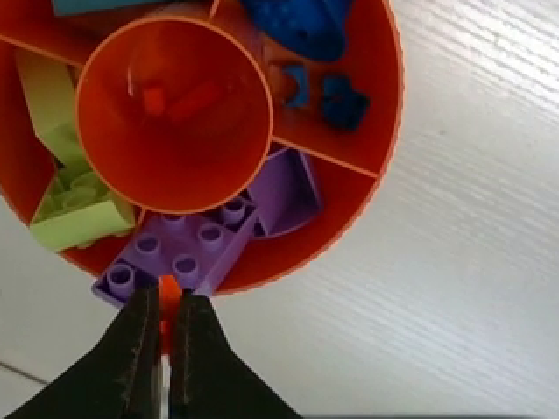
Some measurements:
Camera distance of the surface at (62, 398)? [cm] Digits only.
8.3
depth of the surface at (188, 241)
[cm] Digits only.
24.2
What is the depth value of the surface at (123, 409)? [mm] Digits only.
81
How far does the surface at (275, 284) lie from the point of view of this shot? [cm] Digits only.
35.9
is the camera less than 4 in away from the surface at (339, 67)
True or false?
false
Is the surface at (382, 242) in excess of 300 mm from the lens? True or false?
true
